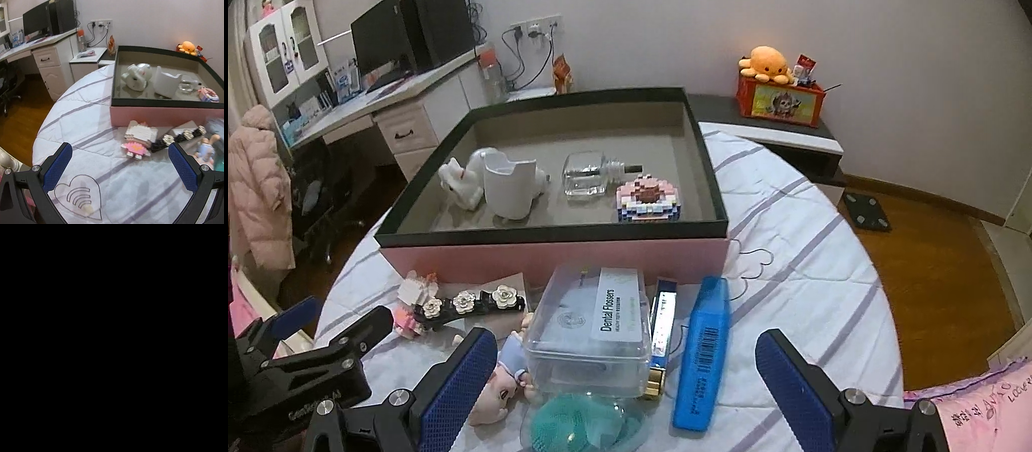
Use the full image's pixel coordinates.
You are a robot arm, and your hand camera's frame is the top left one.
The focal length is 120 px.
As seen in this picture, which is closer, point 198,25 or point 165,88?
point 165,88

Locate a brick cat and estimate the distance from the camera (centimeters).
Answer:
(139, 139), 14.8 centimeters

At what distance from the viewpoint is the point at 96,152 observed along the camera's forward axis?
158 millimetres

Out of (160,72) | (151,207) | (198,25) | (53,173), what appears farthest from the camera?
(198,25)

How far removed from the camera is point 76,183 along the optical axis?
12.6cm

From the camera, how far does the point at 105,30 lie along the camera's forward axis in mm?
1048

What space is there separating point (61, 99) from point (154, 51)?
287mm

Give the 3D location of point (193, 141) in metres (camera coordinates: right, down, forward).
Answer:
(0.123, 0.047, 0.142)

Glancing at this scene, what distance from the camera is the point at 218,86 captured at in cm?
20.7

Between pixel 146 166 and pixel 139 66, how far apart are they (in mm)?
190

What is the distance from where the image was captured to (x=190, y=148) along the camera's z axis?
15.0 cm

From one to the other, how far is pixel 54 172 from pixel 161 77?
8.55 inches

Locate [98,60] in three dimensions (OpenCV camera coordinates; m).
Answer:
(-0.131, -0.485, 1.019)

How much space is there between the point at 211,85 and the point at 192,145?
221 mm

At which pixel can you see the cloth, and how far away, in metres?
[78, 195], 0.116 metres

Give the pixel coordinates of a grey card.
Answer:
(184,129)

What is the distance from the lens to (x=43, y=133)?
18.1 centimetres

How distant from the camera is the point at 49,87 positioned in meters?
1.122

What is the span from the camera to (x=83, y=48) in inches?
44.62

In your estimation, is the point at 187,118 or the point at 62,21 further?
the point at 62,21
